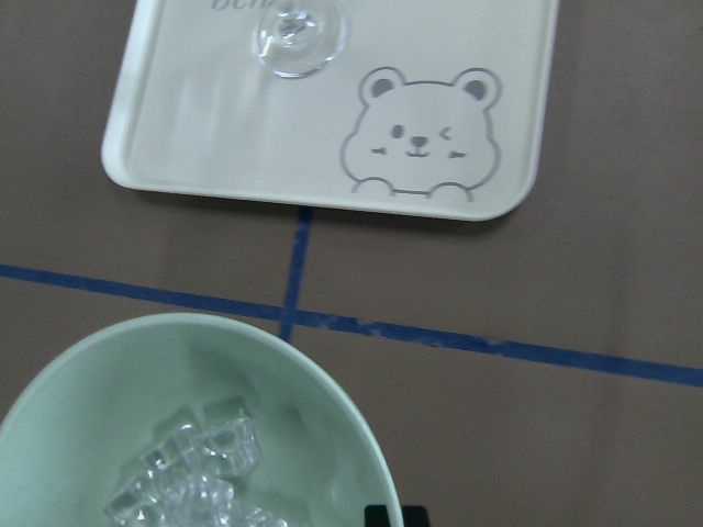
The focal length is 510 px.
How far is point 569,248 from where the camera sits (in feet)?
1.013

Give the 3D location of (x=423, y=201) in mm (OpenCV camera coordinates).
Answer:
(46, -39, 328)

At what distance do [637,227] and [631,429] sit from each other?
0.383 ft

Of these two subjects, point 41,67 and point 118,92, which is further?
point 41,67

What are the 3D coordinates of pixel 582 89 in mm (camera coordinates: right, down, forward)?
(146, -109, 322)

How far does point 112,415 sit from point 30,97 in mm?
364

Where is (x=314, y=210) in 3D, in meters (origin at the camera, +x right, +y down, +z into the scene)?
(-0.026, -0.036, 0.352)

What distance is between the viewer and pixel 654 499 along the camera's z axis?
0.277 meters

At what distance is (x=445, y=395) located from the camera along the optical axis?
0.312 meters

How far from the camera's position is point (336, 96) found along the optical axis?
0.360 metres

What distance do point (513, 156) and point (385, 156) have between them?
83mm

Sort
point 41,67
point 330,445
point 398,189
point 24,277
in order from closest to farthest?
1. point 330,445
2. point 398,189
3. point 24,277
4. point 41,67

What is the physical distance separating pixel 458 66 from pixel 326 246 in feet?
0.493

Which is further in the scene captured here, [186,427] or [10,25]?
[10,25]

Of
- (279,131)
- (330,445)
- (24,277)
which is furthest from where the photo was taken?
(24,277)

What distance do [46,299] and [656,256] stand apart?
427mm

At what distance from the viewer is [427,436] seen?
1.020ft

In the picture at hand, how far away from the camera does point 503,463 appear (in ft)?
0.979

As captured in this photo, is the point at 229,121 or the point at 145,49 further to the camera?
the point at 145,49

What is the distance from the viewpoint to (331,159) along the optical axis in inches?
13.87

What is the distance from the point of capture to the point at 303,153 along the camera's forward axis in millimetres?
359

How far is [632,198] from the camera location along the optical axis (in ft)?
0.999

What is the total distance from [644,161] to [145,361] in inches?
11.63
